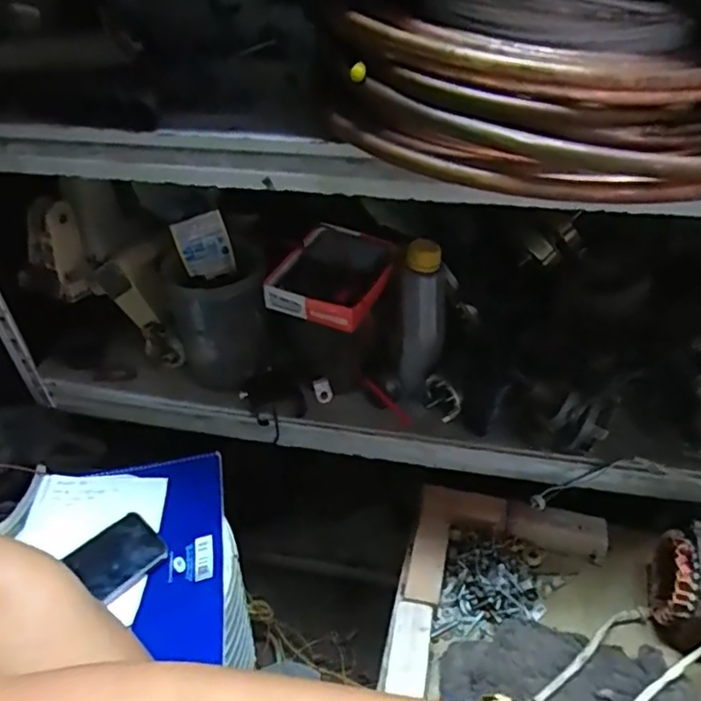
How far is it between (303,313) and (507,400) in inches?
10.84

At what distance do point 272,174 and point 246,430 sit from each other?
394mm

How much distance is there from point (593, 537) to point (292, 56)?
639mm

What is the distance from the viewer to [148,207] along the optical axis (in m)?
0.783

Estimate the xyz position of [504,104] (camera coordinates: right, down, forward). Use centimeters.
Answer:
(10.6, -16.9, 41.0)

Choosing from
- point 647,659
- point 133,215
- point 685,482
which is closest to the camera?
point 647,659

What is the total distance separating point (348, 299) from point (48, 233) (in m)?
0.403

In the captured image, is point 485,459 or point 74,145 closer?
point 74,145

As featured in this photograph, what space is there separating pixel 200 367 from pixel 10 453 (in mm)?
260

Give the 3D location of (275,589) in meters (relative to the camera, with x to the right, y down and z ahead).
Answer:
(-0.131, 0.417, 1.036)

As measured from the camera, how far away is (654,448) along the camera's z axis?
71.7 cm

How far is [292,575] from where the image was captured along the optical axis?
103.9cm

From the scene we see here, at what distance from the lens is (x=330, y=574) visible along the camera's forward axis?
104.1 cm

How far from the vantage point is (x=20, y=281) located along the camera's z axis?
819 millimetres

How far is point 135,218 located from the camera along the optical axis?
2.649ft

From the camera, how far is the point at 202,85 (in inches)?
20.68

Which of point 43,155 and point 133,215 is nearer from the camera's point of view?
point 43,155

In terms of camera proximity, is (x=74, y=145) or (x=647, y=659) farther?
(x=647, y=659)

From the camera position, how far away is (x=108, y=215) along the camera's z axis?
80.0 centimetres

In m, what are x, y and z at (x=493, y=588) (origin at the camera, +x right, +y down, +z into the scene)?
(0.162, 0.269, 0.673)

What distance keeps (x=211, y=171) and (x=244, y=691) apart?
0.428m

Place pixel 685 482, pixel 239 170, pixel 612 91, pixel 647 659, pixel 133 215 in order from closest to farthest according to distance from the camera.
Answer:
pixel 612 91 < pixel 239 170 < pixel 647 659 < pixel 685 482 < pixel 133 215

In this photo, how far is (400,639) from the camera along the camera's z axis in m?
0.633
